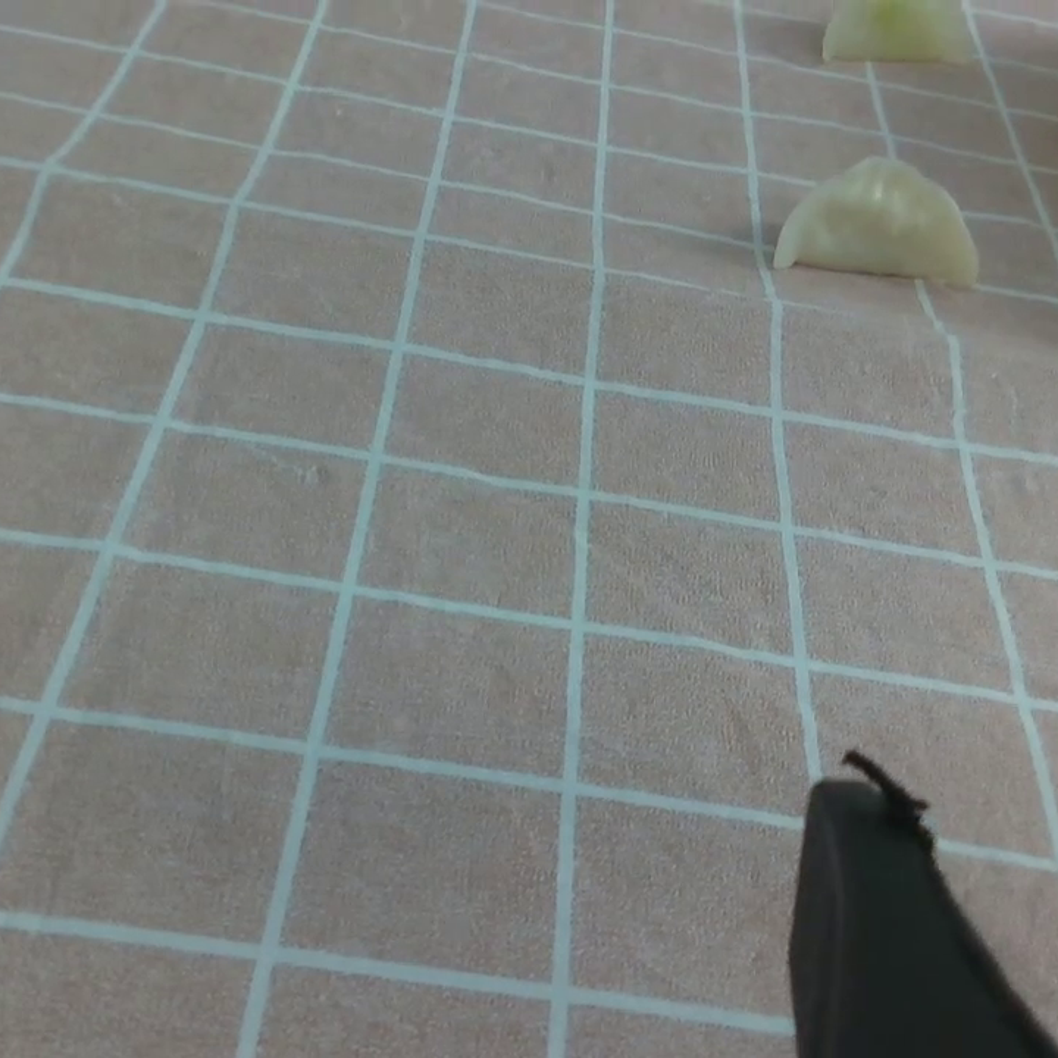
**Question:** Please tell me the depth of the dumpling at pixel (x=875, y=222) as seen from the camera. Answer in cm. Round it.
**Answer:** 39 cm

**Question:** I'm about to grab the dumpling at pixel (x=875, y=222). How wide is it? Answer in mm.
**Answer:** 32 mm

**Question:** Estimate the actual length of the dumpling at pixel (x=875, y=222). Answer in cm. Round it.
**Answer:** 5 cm

